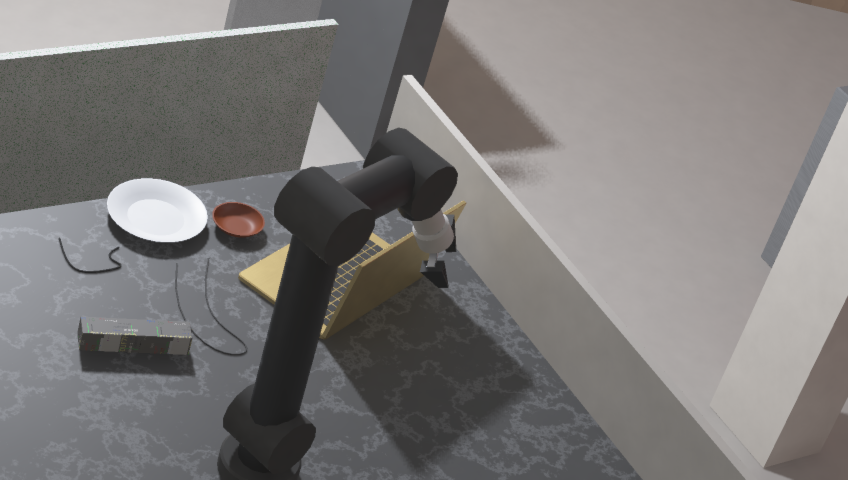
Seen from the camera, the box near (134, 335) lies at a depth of 11 ft.
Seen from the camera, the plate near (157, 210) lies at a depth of 12 ft.
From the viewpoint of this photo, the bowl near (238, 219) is 13 ft away.
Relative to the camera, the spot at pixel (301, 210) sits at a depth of 10 ft.
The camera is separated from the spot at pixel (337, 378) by 12 ft.
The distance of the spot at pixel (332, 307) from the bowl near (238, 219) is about 1 ft.
